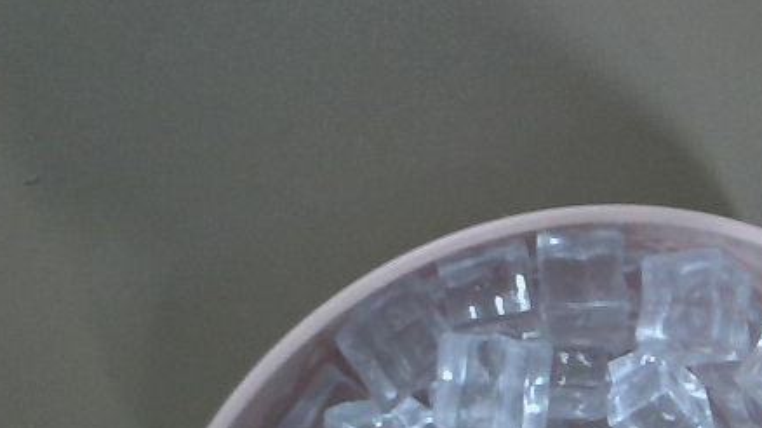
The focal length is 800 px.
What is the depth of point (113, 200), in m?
0.258
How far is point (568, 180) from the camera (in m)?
0.265
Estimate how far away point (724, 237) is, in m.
0.170
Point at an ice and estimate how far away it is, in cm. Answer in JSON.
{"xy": [494, 376], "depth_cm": 19.6}
